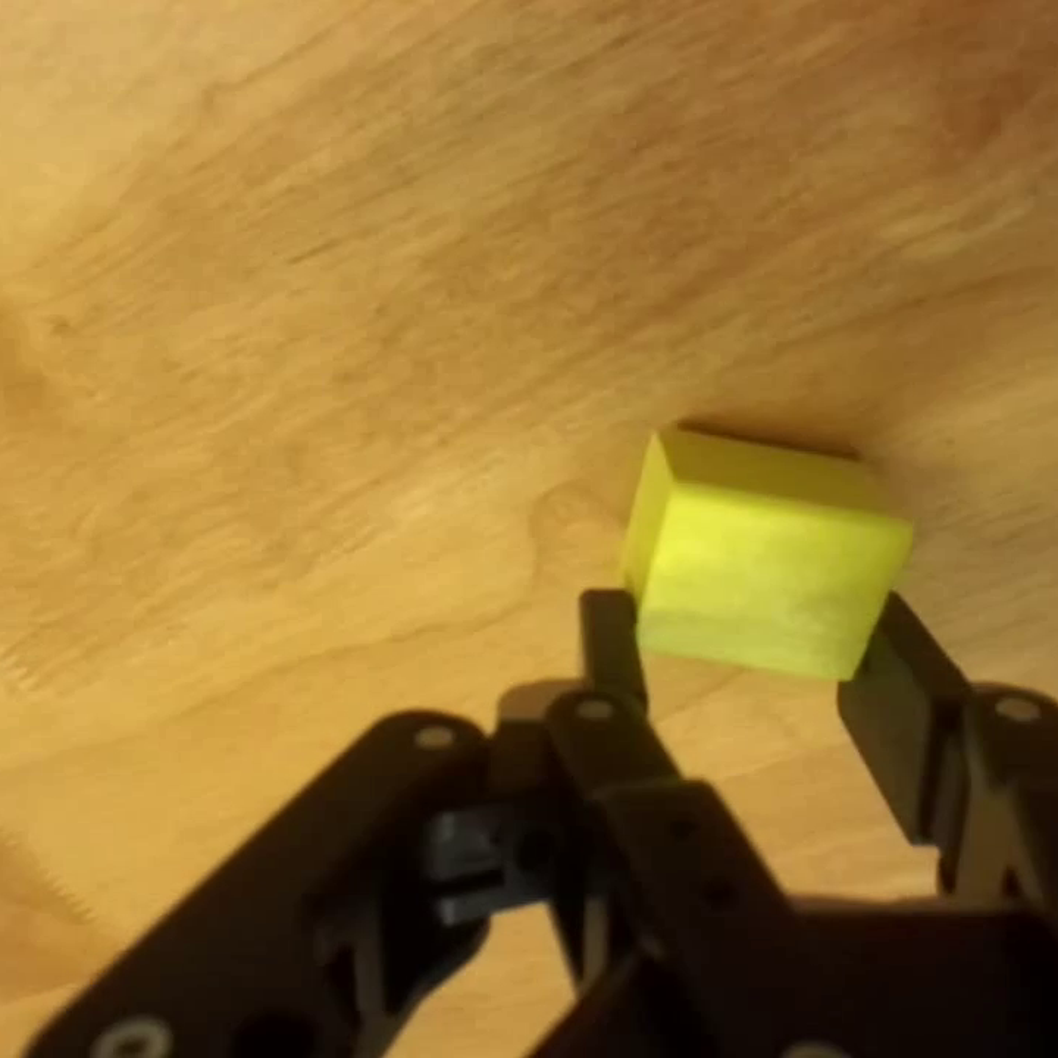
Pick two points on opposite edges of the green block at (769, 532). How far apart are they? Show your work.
Physical size ~ 3.4 cm
Opposite edges: (746, 665), (784, 450)
Apparent size = sqrt((784 - 746)**2 + (665 - 450)**2) = 218 px
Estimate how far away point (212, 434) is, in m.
0.197
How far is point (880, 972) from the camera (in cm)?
8.7
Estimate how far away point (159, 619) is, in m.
0.225
